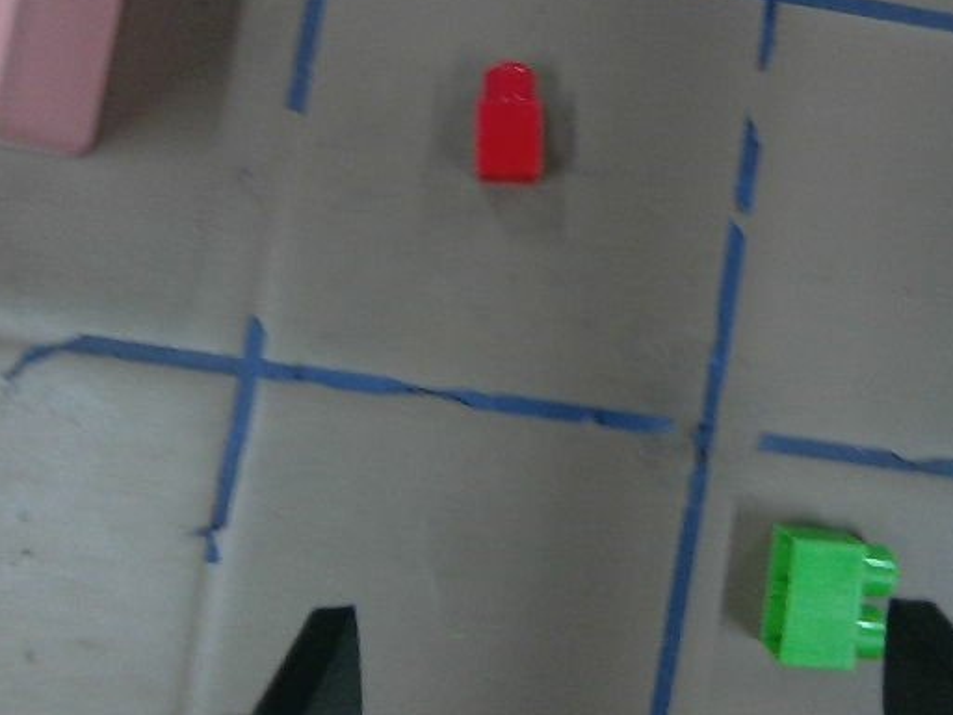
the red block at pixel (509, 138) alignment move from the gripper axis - 3cm left and 11cm up.
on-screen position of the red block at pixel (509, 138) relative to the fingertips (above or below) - Above.
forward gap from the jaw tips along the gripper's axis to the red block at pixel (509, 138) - 27cm.
